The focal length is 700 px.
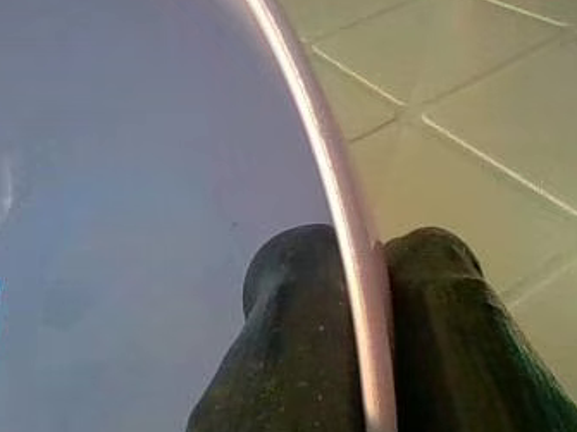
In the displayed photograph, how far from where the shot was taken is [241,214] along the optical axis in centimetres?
11.1

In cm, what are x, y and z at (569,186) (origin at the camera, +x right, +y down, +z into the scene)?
(9.7, -1.0, 23.7)

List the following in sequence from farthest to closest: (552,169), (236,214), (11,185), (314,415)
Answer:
(552,169)
(11,185)
(236,214)
(314,415)

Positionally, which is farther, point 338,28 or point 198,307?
point 338,28

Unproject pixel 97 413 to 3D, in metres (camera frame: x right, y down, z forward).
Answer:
(-0.035, 0.036, 0.129)

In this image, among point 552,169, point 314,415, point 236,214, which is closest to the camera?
point 314,415

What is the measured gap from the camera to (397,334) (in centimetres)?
6.9

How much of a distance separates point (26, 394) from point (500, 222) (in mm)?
156

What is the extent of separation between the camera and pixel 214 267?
0.385 feet

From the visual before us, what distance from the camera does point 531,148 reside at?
26.1cm

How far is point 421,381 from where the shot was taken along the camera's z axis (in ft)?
0.209

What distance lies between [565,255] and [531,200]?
3.3cm

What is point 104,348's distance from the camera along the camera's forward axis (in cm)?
12.9

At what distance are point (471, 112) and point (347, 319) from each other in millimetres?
244

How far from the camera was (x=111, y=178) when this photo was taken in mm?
126

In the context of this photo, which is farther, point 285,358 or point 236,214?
point 236,214

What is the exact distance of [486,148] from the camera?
0.268 metres

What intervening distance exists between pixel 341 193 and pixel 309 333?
1.6cm

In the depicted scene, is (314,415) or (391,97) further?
(391,97)

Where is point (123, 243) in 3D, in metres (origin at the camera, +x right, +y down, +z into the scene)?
(-0.030, 0.005, 0.127)

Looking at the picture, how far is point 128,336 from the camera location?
127 millimetres

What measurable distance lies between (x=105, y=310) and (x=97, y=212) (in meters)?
0.018

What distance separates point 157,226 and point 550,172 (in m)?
0.171
